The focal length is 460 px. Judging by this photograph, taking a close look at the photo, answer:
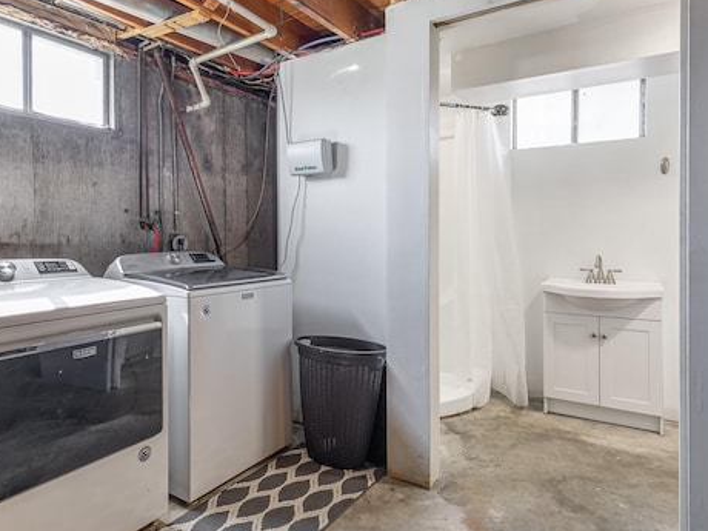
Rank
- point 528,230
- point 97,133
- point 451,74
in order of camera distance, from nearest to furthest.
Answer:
point 97,133 < point 451,74 < point 528,230

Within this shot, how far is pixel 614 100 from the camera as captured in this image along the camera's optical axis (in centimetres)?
332

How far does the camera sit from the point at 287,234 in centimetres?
295

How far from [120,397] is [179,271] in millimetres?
856

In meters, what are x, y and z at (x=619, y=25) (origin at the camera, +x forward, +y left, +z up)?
(2.51, -1.42, 1.29)

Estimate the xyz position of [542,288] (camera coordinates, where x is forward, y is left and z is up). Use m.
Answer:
(3.32, -1.33, -0.16)

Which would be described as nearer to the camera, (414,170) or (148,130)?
(414,170)

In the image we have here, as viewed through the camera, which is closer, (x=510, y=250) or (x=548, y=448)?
(x=548, y=448)

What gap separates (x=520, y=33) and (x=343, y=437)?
2488mm

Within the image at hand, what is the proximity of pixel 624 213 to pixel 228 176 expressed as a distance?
2755 mm

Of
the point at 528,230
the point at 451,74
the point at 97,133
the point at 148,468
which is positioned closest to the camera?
the point at 148,468

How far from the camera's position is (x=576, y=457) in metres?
2.59

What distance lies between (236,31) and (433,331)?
6.60 ft

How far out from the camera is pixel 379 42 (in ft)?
8.40

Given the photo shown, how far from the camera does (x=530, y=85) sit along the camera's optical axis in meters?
2.83

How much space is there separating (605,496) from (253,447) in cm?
170

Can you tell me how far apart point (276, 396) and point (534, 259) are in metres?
2.22

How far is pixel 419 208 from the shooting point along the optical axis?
7.23ft

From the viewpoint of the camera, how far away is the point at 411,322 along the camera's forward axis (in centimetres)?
226

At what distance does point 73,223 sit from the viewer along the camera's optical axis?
233 cm

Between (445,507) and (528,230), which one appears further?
(528,230)

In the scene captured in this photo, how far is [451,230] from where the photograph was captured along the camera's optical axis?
340 centimetres

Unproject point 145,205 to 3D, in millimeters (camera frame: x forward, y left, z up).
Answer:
(2667, 1240, 358)
